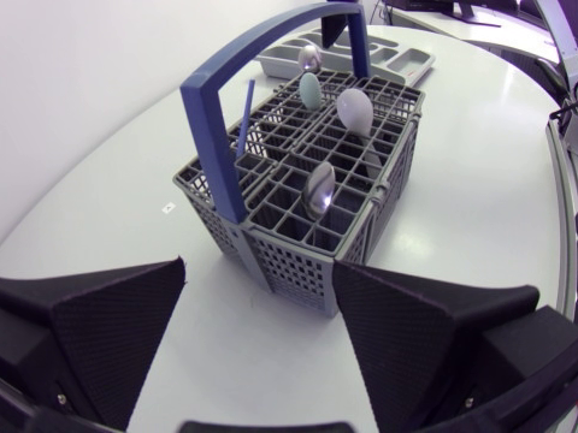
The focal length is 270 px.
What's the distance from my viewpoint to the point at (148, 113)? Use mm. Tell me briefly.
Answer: The point at (148, 113) appears at a camera distance of 577 millimetres.
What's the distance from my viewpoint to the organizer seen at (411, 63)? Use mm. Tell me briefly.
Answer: The organizer seen at (411, 63) appears at a camera distance of 542 millimetres.
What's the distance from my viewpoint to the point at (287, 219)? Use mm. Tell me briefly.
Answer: The point at (287, 219) appears at a camera distance of 166 millimetres.
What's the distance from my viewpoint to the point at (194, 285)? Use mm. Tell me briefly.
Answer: The point at (194, 285) appears at a camera distance of 278 millimetres.
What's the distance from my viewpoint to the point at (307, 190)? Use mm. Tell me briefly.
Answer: The point at (307, 190) appears at a camera distance of 156 millimetres.
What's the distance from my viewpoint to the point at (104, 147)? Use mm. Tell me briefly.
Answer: The point at (104, 147) appears at a camera distance of 518 millimetres.
